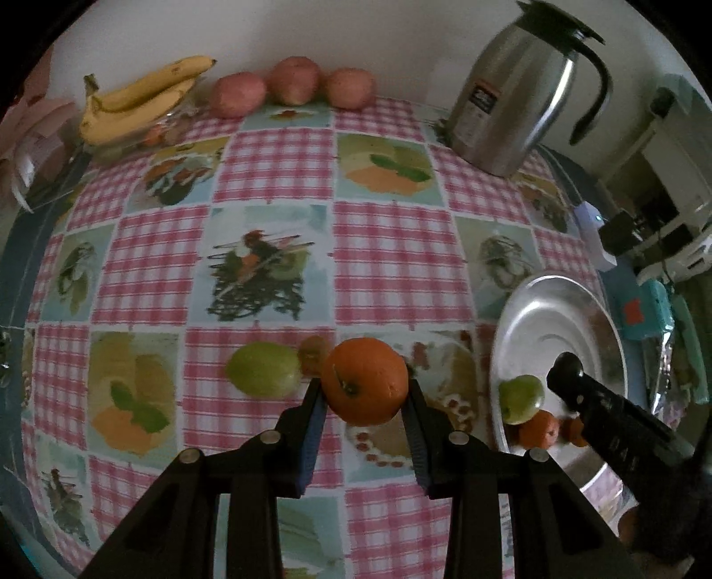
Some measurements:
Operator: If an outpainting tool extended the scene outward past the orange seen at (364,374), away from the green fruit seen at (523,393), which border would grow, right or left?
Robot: left
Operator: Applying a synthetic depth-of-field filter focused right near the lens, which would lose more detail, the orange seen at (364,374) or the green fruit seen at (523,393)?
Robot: the green fruit
